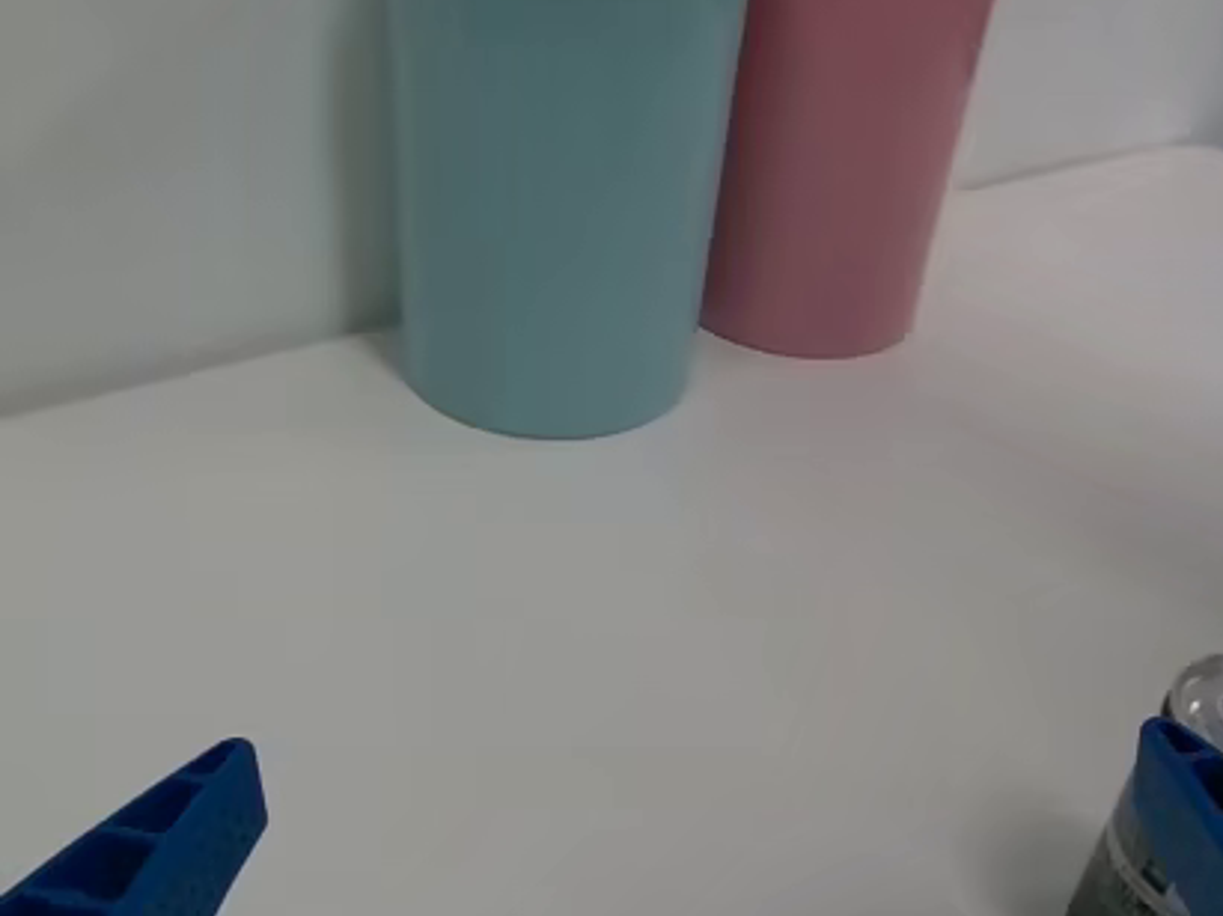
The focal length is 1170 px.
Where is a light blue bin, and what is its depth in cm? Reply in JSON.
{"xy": [563, 108], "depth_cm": 47.4}
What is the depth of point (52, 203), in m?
0.510
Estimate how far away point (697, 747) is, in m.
0.413
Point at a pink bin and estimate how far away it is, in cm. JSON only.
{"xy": [861, 49], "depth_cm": 56.6}
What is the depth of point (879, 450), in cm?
59.1
